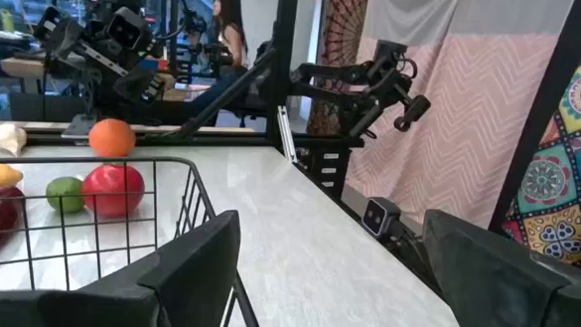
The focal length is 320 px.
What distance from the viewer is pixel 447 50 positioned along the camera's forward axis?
80.91 inches

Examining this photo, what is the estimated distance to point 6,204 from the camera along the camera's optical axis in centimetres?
36.7

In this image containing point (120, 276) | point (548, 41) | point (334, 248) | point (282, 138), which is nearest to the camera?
point (120, 276)

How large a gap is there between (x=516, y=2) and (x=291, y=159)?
5.736ft

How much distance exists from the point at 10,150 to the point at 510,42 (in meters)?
2.110

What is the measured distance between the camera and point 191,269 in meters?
0.071

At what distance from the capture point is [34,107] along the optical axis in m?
1.553

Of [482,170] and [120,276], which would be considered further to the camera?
[482,170]

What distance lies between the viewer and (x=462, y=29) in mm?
1963

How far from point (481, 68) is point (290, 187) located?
1.783 m

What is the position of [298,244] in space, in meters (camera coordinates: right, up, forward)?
(0.011, -0.103, 0.410)

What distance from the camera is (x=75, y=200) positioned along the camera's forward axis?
1.369ft

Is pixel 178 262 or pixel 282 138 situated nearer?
pixel 178 262

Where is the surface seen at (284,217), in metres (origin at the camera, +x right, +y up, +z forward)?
(-0.008, -0.079, 0.475)

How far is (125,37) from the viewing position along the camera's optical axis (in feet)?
1.791

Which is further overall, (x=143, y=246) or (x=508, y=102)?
(x=508, y=102)

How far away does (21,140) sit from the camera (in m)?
0.578

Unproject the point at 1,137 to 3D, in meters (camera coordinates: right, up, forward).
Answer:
(-0.491, 0.044, 0.561)

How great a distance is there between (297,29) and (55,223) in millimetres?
667

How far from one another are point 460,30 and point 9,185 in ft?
7.455

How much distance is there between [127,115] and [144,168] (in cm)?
18.2

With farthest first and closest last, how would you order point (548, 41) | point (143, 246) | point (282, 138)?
point (548, 41), point (282, 138), point (143, 246)

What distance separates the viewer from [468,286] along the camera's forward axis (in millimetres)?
80
